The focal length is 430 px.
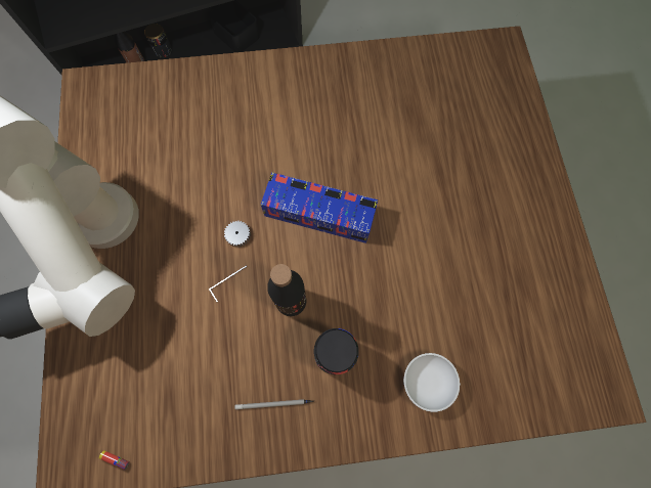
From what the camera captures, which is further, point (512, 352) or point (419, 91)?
point (419, 91)

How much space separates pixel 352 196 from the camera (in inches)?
32.68

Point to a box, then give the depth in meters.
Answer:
(318, 207), 0.823 meters

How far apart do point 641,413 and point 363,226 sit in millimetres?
609

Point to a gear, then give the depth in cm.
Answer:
(237,233), 87.3 cm

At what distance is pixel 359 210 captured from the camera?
82.2cm

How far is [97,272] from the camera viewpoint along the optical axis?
689 mm

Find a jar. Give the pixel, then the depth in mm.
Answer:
[336, 351], 697 mm

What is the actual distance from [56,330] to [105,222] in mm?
225

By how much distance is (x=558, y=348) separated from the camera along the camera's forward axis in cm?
81.4

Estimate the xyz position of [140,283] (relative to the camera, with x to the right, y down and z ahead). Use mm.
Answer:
(-363, 78, 841)

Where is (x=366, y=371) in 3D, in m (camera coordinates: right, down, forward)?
(0.077, 0.238, 0.797)

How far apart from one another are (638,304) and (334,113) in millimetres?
1289

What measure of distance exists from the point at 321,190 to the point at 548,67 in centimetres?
146.1

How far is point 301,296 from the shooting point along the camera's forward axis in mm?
699

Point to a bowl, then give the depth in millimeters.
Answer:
(431,382), 790 millimeters

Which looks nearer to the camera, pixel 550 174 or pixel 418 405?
pixel 418 405

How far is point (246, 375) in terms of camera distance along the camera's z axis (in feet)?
2.601

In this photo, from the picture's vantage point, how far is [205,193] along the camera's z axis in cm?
89.8

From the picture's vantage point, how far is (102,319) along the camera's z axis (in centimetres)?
69.7
